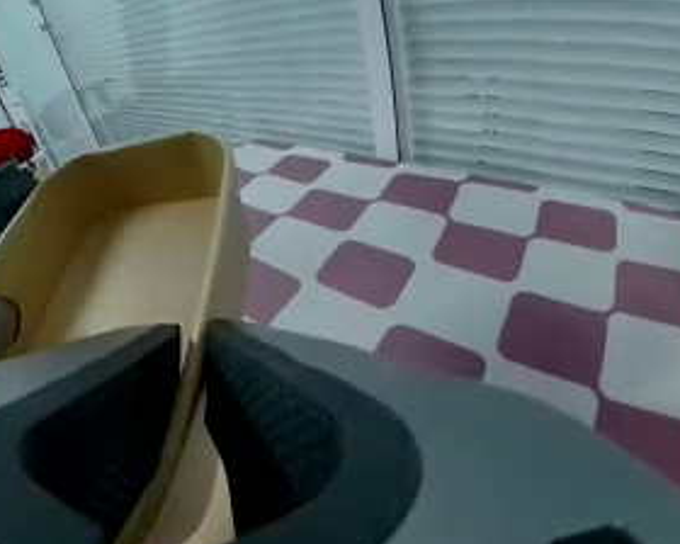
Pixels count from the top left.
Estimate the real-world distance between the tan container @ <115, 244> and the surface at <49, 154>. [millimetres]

2029 millimetres.

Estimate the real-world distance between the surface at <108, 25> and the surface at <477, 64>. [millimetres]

799 millimetres.

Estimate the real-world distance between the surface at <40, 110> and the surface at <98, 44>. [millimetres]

894 millimetres.

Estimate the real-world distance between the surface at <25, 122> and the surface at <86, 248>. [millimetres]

2141 millimetres.

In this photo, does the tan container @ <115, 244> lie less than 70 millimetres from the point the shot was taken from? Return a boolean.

False

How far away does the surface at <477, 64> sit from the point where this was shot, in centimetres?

39.0 centimetres.

